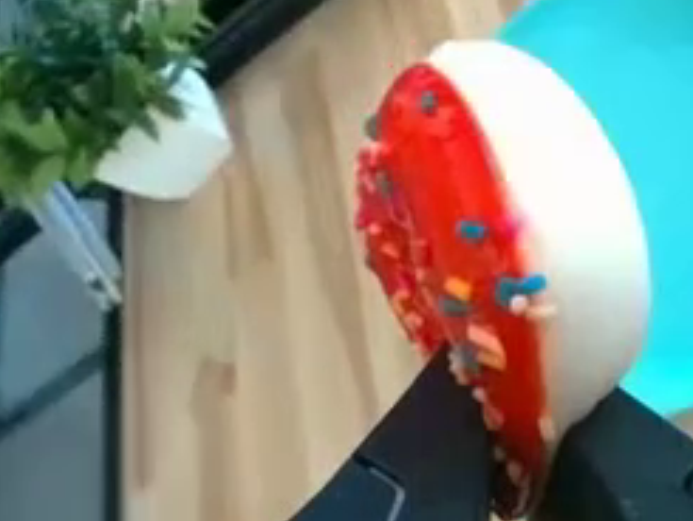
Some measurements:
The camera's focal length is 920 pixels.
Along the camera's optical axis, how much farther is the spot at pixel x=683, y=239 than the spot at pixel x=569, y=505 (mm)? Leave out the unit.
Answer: 255
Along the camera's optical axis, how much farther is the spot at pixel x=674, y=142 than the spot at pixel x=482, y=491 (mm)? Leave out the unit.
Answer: 281
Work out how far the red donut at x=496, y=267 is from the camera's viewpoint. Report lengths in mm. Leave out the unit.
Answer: 82
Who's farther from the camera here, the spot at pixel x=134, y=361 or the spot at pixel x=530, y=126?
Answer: spot at pixel x=134, y=361
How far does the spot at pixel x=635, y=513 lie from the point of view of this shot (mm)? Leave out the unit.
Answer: 66
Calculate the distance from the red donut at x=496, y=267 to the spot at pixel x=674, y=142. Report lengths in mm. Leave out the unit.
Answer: 297
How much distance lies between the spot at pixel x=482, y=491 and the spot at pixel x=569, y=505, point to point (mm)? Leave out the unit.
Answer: 15
